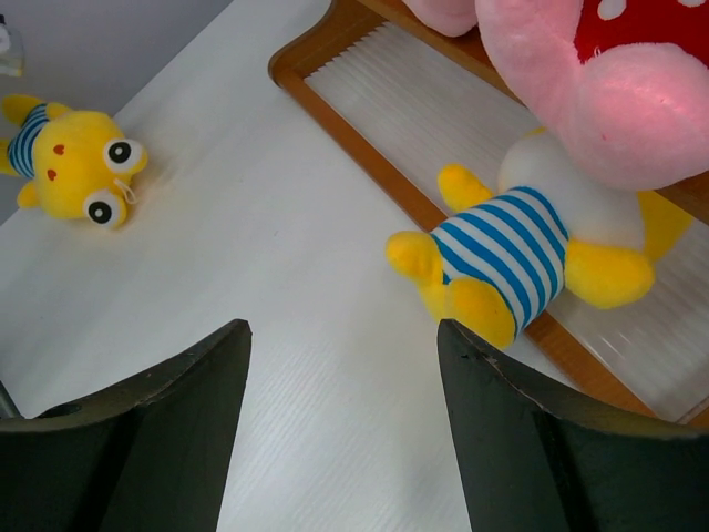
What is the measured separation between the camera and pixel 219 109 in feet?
1.690

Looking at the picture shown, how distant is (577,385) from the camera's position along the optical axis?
263mm

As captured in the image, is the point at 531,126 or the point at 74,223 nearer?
the point at 531,126

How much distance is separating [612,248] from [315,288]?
0.220m

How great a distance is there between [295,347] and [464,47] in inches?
9.42

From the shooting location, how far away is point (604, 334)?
283mm

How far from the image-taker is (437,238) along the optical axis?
10.28 inches

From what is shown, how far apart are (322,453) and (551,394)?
247mm

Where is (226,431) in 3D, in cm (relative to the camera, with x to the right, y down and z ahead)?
(-3.5, 4.5, 11.9)

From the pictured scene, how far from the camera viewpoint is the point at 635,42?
0.407 ft

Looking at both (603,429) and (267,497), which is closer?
(603,429)

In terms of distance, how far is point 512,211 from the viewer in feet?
0.798

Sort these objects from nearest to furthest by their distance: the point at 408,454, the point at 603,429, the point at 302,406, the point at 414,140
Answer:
the point at 603,429, the point at 408,454, the point at 302,406, the point at 414,140

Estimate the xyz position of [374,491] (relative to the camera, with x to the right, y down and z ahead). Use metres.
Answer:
(0.013, 0.145, 0.281)

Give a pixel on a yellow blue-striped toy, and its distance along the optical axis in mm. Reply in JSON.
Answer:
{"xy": [504, 261], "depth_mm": 228}

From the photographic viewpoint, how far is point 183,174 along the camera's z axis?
479mm

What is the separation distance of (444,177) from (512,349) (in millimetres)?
126

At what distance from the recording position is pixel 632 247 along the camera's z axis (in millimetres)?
220
